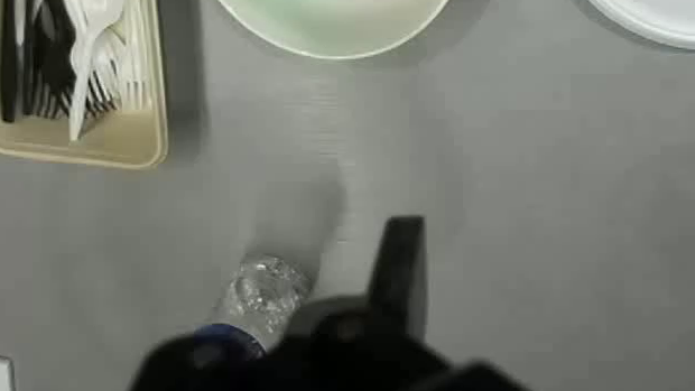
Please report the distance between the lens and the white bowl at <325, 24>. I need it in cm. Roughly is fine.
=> 56 cm
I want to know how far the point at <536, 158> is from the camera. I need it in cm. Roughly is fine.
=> 61 cm
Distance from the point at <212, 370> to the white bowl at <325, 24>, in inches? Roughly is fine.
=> 18 in
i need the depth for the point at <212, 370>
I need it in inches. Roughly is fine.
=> 4 in
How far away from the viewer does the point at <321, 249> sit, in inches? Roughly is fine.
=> 28 in
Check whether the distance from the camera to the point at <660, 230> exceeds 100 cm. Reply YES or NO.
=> NO
